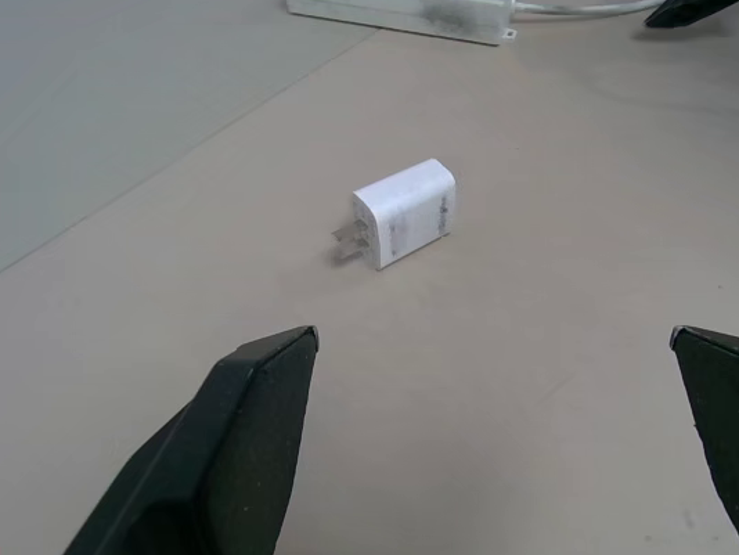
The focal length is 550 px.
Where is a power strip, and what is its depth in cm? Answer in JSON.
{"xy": [449, 4], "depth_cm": 35.9}
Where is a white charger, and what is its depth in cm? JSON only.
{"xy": [403, 212], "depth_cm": 22.5}
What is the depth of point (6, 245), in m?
0.250
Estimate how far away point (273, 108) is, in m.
0.319
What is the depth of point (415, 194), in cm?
22.5
